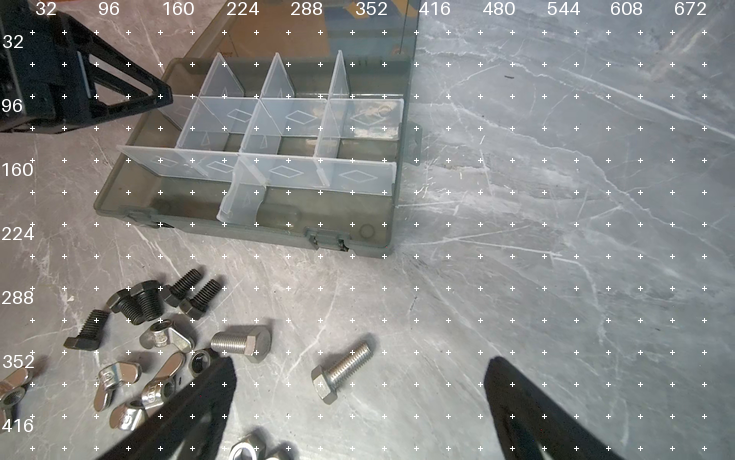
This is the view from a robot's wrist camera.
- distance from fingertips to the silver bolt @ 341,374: 0.127 m
